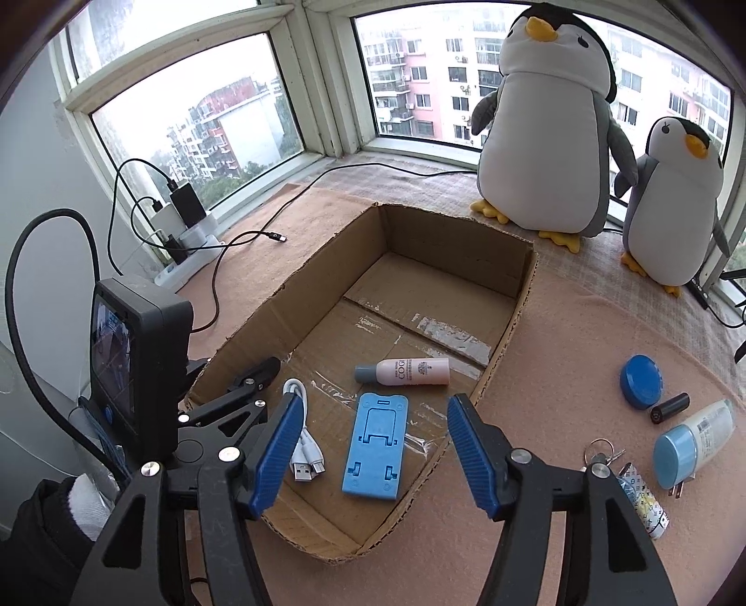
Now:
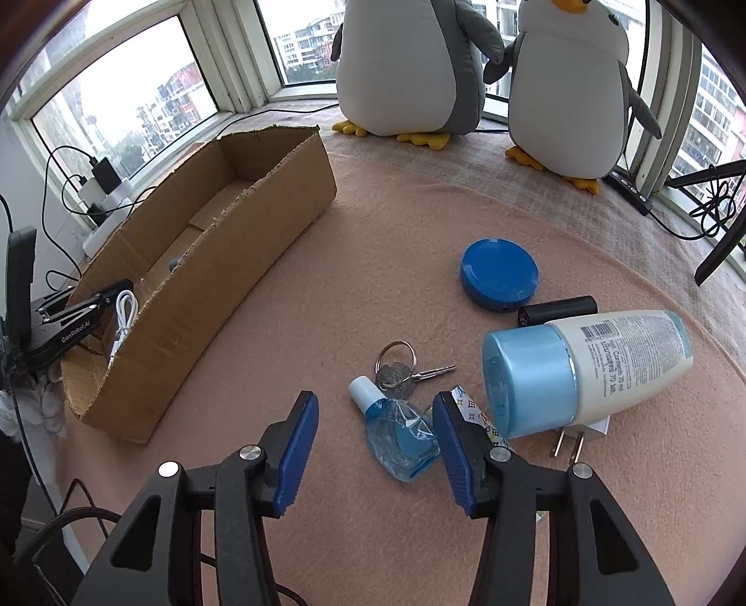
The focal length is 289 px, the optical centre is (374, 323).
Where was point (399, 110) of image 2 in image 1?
[551, 211]
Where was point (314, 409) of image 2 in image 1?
hidden
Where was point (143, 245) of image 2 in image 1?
[295, 318]
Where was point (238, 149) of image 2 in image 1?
[407, 224]
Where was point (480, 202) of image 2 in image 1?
[620, 315]
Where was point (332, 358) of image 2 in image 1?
[557, 455]
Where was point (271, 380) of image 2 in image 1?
hidden
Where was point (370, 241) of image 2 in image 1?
[562, 353]
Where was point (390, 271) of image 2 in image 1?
[581, 381]
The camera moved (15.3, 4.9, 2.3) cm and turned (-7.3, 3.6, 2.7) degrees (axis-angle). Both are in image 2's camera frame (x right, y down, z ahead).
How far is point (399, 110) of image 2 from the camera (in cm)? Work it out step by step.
In image 1: (551, 211)
Lens distortion: too large to triangulate
Depth by eye ≈ 23.7 cm
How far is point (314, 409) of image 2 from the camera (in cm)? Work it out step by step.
In image 1: hidden, so can't triangulate
Depth by eye ≈ 11.0 cm
